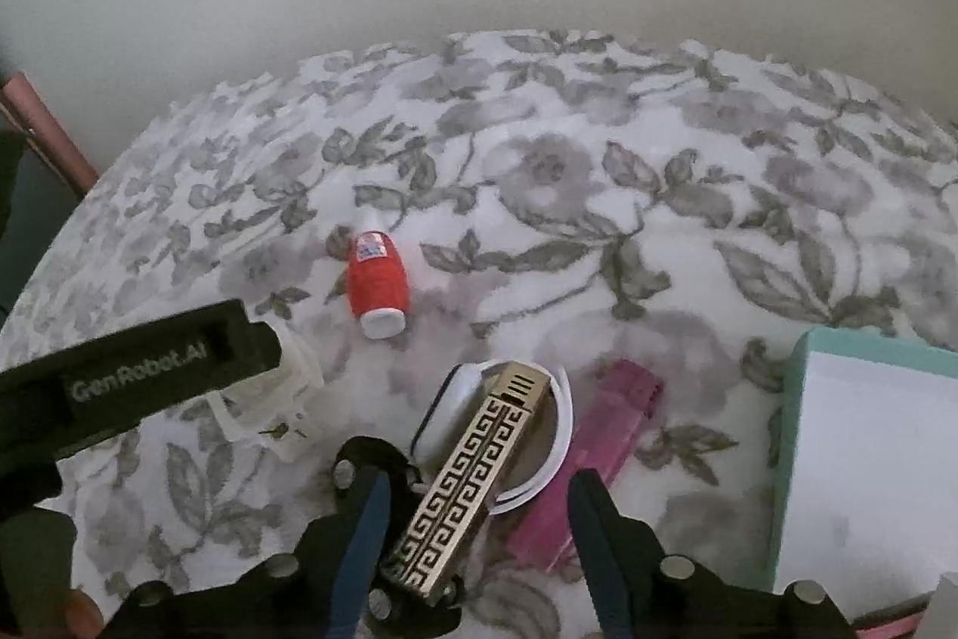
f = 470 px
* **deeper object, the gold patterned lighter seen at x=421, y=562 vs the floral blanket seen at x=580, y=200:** the floral blanket
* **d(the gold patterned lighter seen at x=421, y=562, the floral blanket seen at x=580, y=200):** 182 mm
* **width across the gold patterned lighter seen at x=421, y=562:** 15 mm
